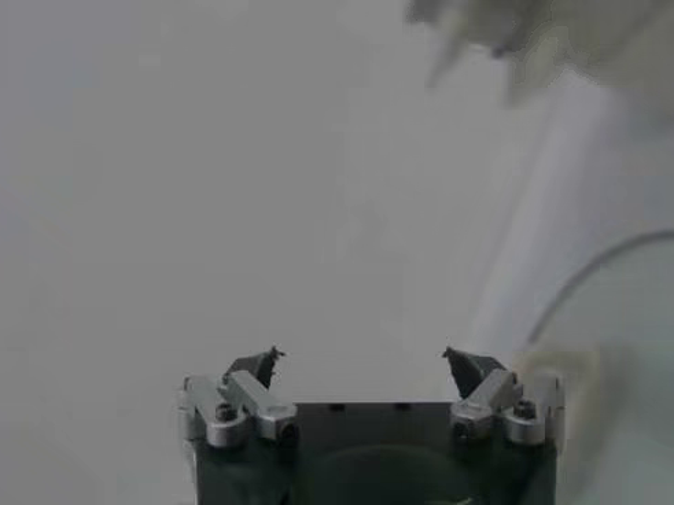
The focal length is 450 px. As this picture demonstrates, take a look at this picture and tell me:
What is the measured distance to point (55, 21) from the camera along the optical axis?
0.562m

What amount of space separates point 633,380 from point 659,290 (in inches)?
2.27

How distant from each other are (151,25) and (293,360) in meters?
0.465

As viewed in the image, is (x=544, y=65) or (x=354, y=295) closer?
(x=544, y=65)

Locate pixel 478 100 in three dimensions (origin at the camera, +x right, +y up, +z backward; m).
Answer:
(0.183, 0.197, -0.584)

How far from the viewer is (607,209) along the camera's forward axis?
0.361m

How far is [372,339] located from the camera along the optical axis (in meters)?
0.608

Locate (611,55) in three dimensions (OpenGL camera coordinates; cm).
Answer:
(18.9, 13.5, -30.7)

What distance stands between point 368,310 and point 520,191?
25.0 centimetres

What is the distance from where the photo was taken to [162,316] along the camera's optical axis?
1.956 ft

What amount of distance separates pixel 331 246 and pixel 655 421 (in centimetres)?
40.6

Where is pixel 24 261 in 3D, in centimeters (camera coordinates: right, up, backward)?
(-41.1, -1.2, -58.9)

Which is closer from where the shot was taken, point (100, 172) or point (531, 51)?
point (531, 51)

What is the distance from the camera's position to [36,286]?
23.30 inches

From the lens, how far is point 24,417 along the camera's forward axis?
2.001 ft

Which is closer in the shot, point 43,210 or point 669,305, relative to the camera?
point 669,305

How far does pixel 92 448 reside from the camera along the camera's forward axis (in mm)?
613

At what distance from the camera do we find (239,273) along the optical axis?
1.947 ft

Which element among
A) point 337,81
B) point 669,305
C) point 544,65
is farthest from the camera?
point 337,81

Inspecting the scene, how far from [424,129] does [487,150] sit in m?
0.088

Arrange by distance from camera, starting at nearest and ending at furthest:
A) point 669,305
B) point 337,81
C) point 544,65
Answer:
1. point 669,305
2. point 544,65
3. point 337,81

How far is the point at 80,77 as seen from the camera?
568mm

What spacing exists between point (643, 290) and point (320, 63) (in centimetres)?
44.9
